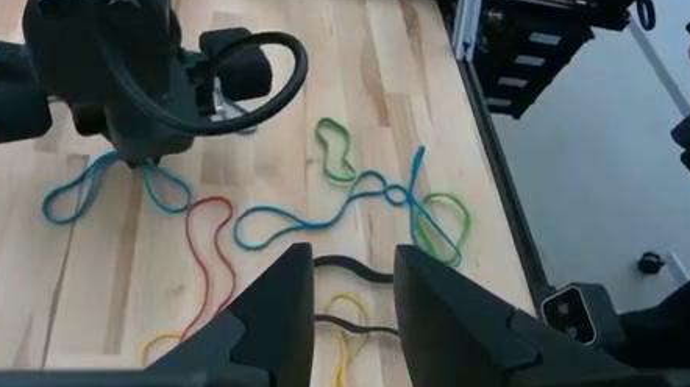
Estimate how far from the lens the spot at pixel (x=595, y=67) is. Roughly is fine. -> 214 cm
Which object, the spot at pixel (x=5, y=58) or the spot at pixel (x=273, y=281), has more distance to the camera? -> the spot at pixel (x=5, y=58)
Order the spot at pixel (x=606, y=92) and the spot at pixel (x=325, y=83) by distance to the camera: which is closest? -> the spot at pixel (x=325, y=83)
